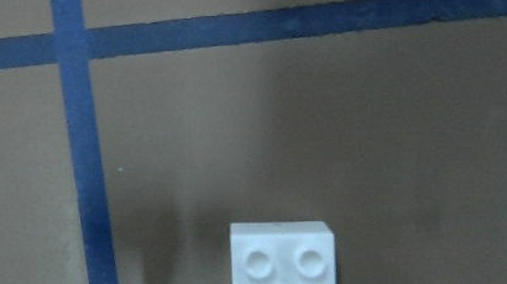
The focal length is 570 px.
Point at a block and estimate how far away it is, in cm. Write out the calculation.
Location: (282, 261)
Edges: (232, 280), (335, 277)
Size in pixels = sqrt((335 - 232)^2 + (280 - 277)^2) = 103 px
Physical size: about 3.2 cm
Depth = focal length * physical size / size in pixels = 570 * 3.2 / 103 = 17.7 cm
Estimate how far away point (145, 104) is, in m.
0.190
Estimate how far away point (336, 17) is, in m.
0.186
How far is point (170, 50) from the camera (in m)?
0.187
